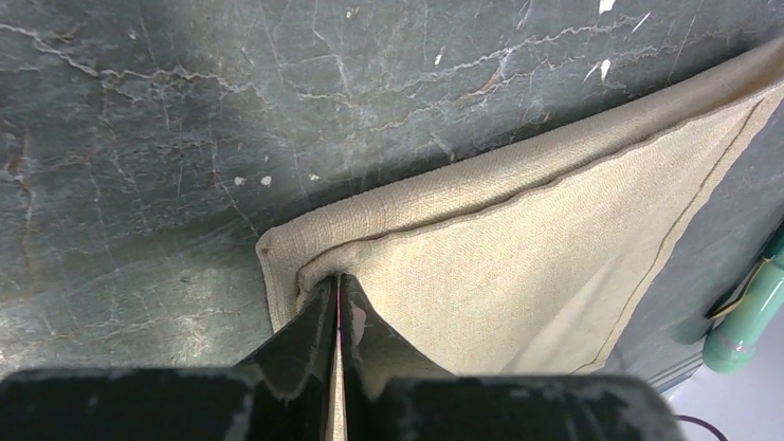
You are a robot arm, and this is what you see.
- tool tip to the cloth @ column 505, row 251: 2.9 inches
